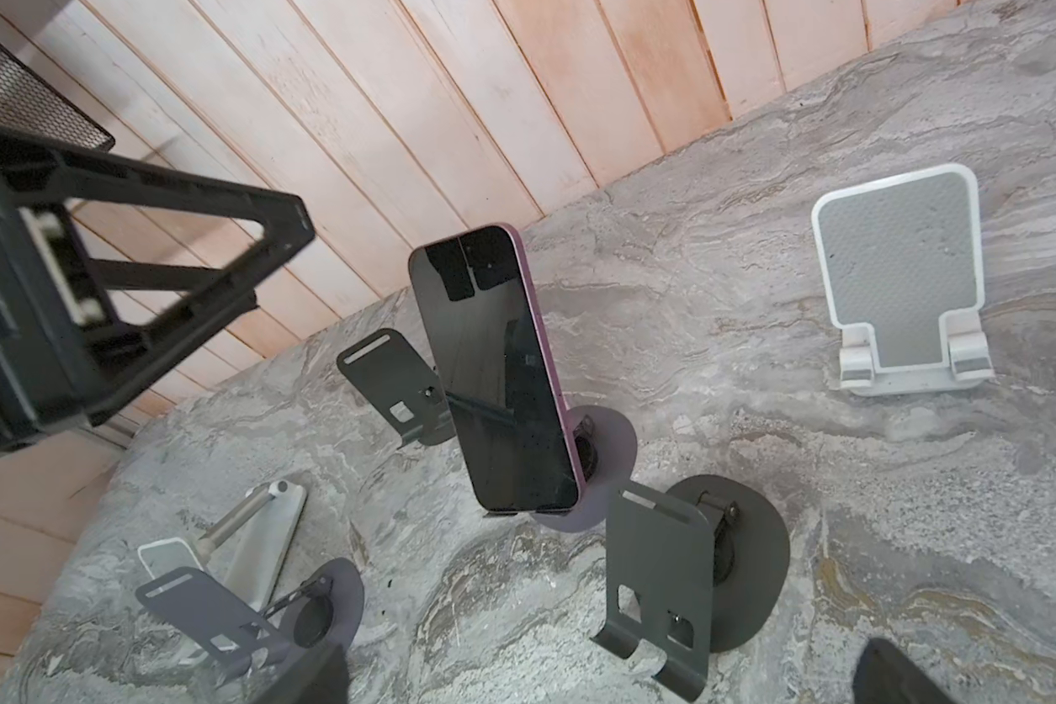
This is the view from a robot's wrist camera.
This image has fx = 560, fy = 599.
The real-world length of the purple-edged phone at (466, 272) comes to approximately 14 cm.
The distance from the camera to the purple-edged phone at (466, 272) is 29 cm.
